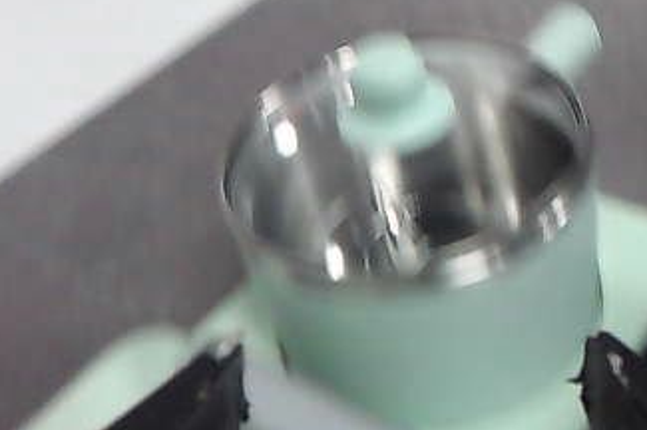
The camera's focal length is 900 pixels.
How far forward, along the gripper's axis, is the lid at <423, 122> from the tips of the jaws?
around 23.9cm

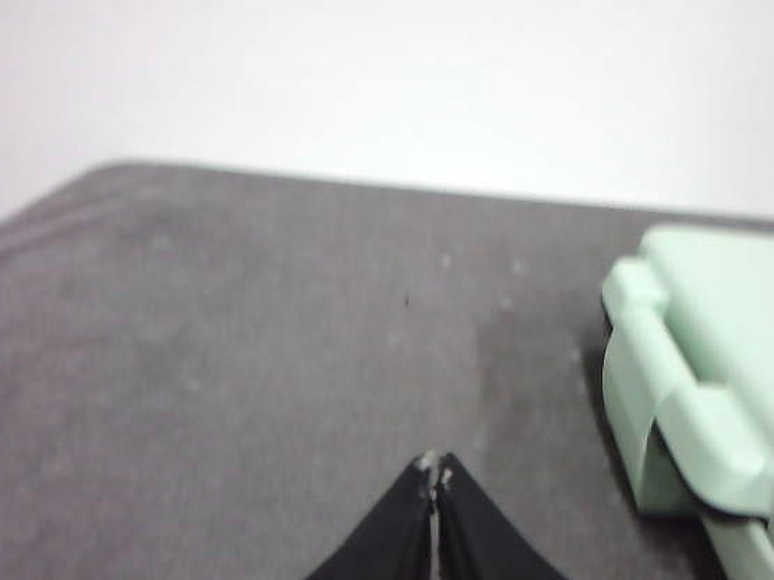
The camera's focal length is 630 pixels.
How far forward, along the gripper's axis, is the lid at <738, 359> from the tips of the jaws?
around 13.9cm

